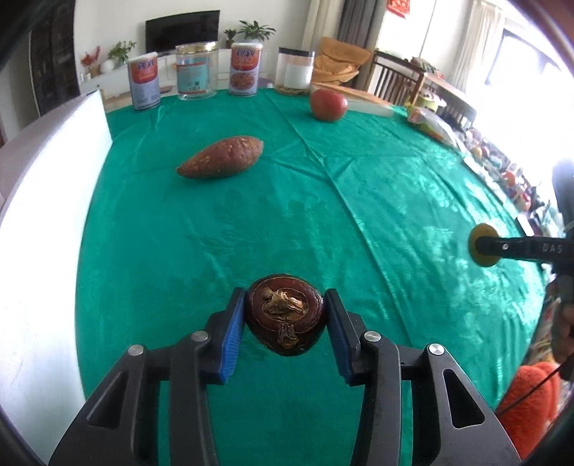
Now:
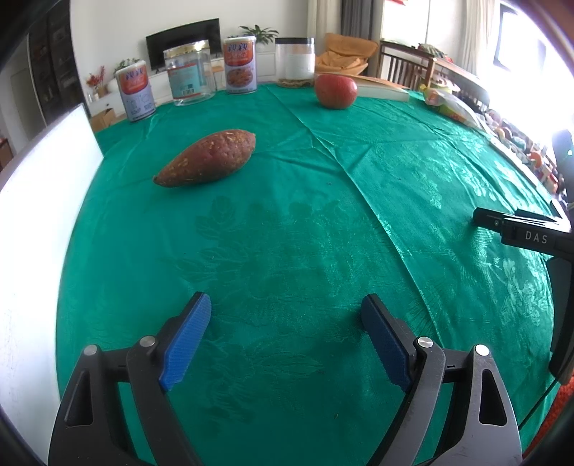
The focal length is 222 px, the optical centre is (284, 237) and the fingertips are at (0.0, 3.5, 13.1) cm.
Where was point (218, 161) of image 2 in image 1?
[235, 162]
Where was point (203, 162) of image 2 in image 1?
[222, 161]
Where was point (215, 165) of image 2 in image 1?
[232, 165]
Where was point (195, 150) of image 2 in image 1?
[216, 150]
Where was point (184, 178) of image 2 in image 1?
[204, 172]
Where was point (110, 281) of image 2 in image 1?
[136, 255]
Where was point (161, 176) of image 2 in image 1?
[184, 168]
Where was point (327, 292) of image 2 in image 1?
[317, 266]
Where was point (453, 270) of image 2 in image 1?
[411, 261]
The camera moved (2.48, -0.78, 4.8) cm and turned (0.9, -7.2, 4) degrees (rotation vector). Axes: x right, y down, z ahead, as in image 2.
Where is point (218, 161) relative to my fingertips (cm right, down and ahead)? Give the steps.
In image 1: (235, 162)
Lens distortion: small
With the camera's turn undone = (235, 162) rotated by (-0.9, 7.2, -4) degrees = (259, 170)
Disparity in x = 259 − 218 = 41 px
Pixels from centre = 259 − 284 = -25 px
Depth = (focal length × move right − pixels from centre × move ahead) ÷ disparity = (222 × 2.48 − (-25) × 4.8) ÷ 41 = (550.56 − (-120)) ÷ 41 = 670.56 ÷ 41 = 16.4 cm
Right of the camera ≈ -5.2 cm
Down from the camera ≈ -6.0 cm
From the fingertips = (right, down, depth) − fingertips = (-5.2, -6.0, 16.4) − (0.0, 3.5, 13.1) = (-5.2, -9.5, 3.3) cm
Between the fingers? no
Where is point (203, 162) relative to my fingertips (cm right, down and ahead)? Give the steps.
In image 1: (222, 161)
Lens distortion: small
With the camera's turn undone = (222, 161) rotated by (-0.9, 7.2, -4) degrees = (247, 170)
Disparity in x = 247 − 203 = 44 px
Pixels from centre = 247 − 284 = -37 px
Depth = (focal length × move right − pixels from centre × move ahead) ÷ disparity = (222 × 2.48 − (-37) × 4.8) ÷ 44 = (550.56 − (-177.6)) ÷ 44 = 728.16 ÷ 44 = 16.5 cm
Right of the camera ≈ -6.6 cm
Down from the camera ≈ -6.2 cm
From the fingertips = (right, down, depth) − fingertips = (-6.6, -6.2, 16.5) − (0.0, 3.5, 13.1) = (-6.6, -9.7, 3.4) cm
Between the fingers? no
